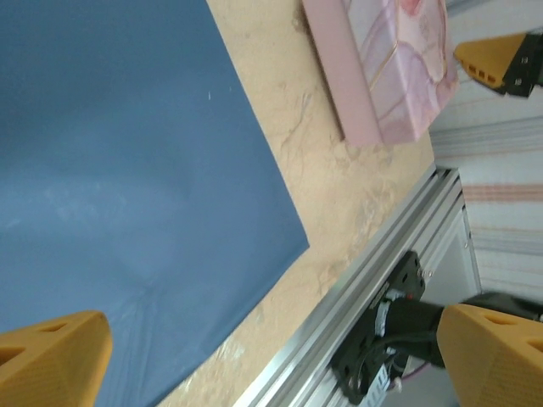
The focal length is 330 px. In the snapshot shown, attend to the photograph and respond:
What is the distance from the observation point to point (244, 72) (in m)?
0.257

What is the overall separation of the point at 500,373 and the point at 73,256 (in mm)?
191

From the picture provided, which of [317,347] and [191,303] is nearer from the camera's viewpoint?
[191,303]

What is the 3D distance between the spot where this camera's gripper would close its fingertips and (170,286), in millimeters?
141

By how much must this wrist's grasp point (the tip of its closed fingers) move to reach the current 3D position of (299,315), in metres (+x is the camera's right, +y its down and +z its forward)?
(0.028, 0.070, 0.210)

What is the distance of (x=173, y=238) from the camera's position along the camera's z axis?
0.718 ft

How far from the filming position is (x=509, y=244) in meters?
0.578

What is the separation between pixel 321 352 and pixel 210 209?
7.62 inches

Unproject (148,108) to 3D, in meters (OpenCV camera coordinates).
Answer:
(-0.075, -0.058, 0.207)

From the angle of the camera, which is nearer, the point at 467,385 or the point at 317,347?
the point at 467,385

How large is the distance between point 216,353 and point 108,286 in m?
0.097

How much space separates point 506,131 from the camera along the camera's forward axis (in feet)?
1.600

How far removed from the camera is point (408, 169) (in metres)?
0.444

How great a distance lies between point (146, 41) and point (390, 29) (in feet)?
0.607

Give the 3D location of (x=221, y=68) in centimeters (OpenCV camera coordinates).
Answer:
(-3.4, -9.8, 24.2)

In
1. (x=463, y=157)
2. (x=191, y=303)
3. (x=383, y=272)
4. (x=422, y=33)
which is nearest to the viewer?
(x=191, y=303)

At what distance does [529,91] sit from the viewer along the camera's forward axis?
311mm

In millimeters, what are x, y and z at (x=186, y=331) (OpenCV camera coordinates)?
(-56, 89, 226)

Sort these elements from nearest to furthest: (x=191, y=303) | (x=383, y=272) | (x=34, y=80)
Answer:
(x=34, y=80) → (x=191, y=303) → (x=383, y=272)

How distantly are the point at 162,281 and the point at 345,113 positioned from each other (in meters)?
0.230

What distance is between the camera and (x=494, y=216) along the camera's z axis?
568 millimetres

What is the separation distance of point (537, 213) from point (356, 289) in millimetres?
374

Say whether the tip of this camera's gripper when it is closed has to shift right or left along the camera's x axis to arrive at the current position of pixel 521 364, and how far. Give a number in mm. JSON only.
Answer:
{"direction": "right", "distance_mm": 49}

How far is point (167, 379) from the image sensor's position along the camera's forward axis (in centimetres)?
21.6

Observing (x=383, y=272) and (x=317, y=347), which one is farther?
(x=383, y=272)

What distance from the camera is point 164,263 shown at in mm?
215

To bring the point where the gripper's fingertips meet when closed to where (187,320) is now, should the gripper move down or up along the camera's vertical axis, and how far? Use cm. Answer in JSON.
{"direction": "down", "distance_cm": 4.8}
